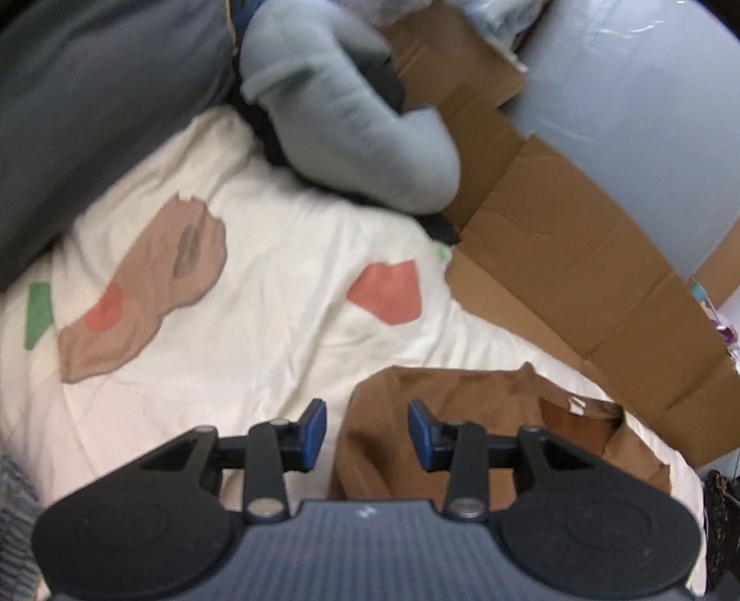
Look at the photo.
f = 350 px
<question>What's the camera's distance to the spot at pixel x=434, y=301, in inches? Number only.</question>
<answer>12</answer>
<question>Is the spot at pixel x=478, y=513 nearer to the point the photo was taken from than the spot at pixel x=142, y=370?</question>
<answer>yes</answer>
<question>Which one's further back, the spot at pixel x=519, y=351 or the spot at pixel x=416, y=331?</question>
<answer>spot at pixel x=519, y=351</answer>
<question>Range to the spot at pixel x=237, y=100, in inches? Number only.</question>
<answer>10</answer>
